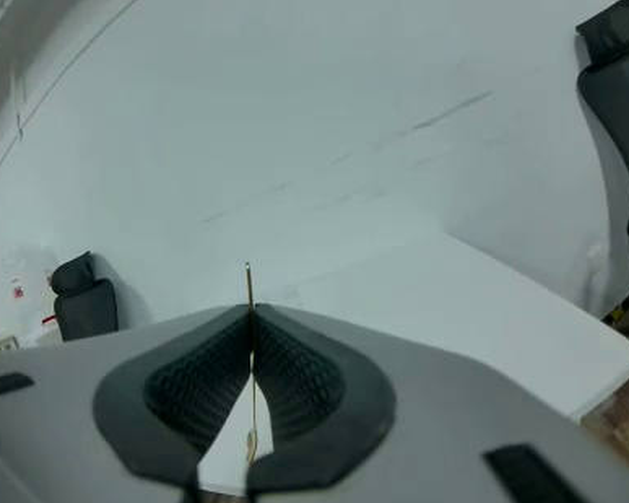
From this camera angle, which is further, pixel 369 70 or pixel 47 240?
pixel 47 240

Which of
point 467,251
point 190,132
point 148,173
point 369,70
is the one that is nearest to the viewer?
point 467,251

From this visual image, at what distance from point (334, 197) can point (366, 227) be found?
5.15 inches

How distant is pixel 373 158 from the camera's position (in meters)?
0.689

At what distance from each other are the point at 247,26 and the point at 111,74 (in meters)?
0.688

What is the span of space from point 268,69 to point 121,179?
75.3 centimetres

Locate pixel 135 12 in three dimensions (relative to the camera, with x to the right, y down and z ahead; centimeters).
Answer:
(-75.4, -102.5, 55.5)

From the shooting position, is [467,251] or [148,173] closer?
[467,251]

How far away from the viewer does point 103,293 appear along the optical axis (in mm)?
833

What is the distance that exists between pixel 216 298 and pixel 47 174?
1242mm

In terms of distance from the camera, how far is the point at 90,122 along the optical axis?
0.722 metres

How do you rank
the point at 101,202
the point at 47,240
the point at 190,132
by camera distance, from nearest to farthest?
1. the point at 190,132
2. the point at 101,202
3. the point at 47,240

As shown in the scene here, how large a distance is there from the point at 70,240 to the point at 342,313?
1.365 metres

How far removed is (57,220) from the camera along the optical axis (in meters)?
0.894

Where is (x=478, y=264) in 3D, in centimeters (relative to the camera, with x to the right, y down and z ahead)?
(34.0, 4.0, 49.5)

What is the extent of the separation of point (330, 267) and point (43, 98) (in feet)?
6.072

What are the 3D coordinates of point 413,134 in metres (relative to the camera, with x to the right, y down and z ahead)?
(0.303, -0.324, 0.659)

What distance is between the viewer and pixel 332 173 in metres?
0.711

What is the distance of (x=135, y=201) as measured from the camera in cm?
80.2

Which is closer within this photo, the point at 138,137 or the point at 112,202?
the point at 138,137

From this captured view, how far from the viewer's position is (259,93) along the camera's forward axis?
0.653 meters

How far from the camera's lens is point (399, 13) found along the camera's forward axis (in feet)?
1.787

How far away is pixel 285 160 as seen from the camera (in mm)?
711
